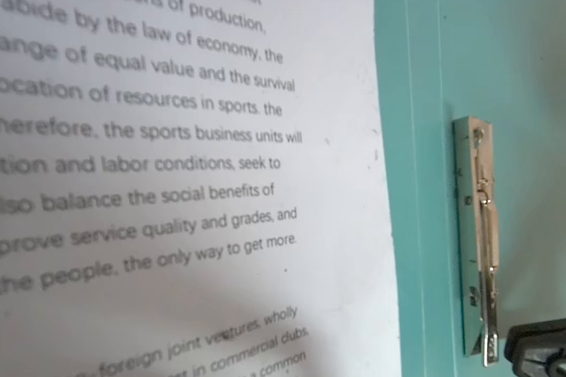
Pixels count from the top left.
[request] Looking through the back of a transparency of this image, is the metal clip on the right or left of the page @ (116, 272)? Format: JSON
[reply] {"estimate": "left"}
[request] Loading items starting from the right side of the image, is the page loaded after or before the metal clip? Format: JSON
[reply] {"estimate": "after"}
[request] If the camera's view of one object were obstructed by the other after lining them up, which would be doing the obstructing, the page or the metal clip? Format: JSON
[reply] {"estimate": "the page"}
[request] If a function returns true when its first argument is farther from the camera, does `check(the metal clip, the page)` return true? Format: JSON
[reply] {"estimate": "yes"}
